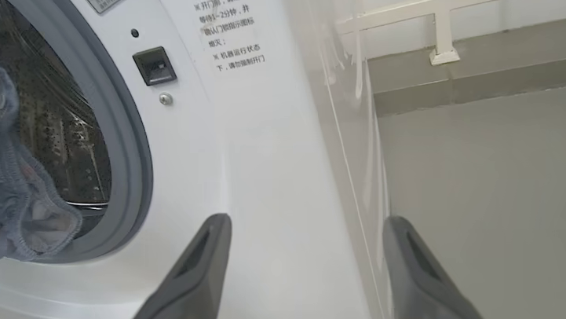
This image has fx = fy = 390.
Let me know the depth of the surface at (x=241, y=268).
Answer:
approximately 31.5 centimetres
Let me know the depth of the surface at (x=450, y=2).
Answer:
approximately 89.2 centimetres
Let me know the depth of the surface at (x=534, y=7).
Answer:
approximately 98.7 centimetres
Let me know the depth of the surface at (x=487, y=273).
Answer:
approximately 55.1 centimetres
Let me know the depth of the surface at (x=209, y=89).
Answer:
approximately 22.3 centimetres
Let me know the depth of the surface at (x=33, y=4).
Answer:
approximately 23.0 centimetres
